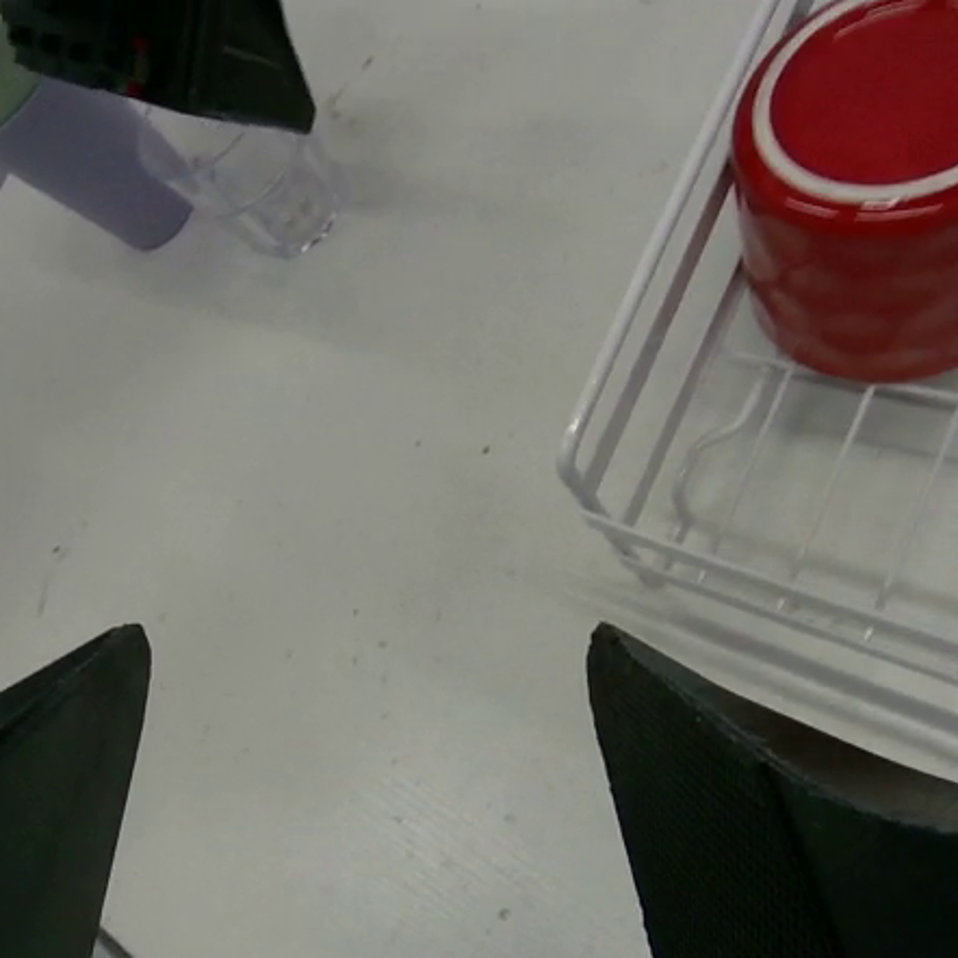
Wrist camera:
(1) Which sideways nudge to the red mug at x=889, y=128 is the risky one with the lavender tumbler at x=66, y=139 nearby, right or left from the camera's view?
(A) right (B) left
Solution: B
(2) Pulled directly away from the camera, would the lavender tumbler at x=66, y=139 lead the way ahead of the red mug at x=889, y=128?
(A) yes (B) no
Solution: A
(3) Which border of the image, right or left, is farther from the lavender tumbler at x=66, y=139?
(A) right (B) left
Solution: A
